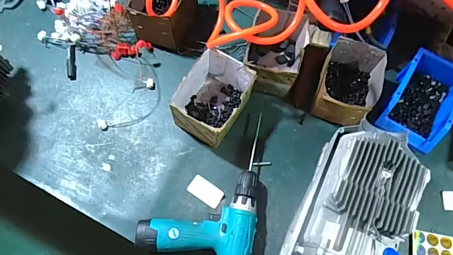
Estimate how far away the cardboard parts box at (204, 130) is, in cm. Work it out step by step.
Edges: (234, 58), (188, 132)
Physical size: about 16.8 cm
Apparent size = sqrt((234 - 188)^2 + (132 - 58)^2) = 87 px
Focal length: about 350 px
Depth = focal length * physical size / apparent size = 350 * 16.8 / 87 = 67.6 cm
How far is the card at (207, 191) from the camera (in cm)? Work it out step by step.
Edges: (191, 181), (220, 202)
Physical size: about 6.8 cm
Apparent size = sqrt((220 - 191)^2 + (202 - 181)^2) = 36 px
Depth = focal length * physical size / apparent size = 350 * 6.8 / 36 = 66.1 cm
